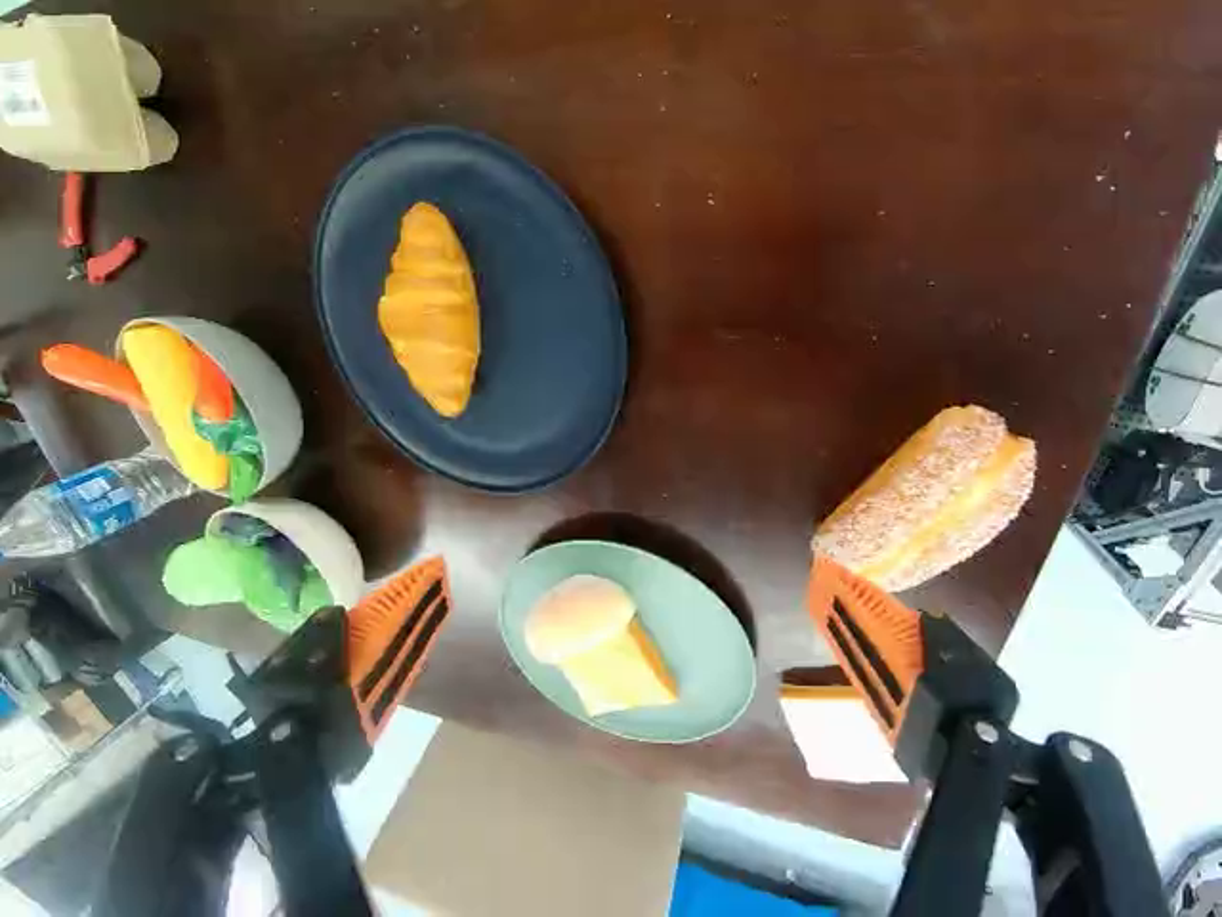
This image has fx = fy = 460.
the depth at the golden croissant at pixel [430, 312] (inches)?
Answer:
about 11.8 in
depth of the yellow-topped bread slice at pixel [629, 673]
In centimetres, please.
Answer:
about 42.4 cm
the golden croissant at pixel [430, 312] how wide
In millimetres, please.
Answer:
about 66 mm
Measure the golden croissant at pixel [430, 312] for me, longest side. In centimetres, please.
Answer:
about 13.1 cm
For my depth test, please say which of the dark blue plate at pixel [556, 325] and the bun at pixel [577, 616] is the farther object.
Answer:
the bun
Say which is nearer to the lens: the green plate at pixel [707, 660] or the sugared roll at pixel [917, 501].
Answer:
the sugared roll
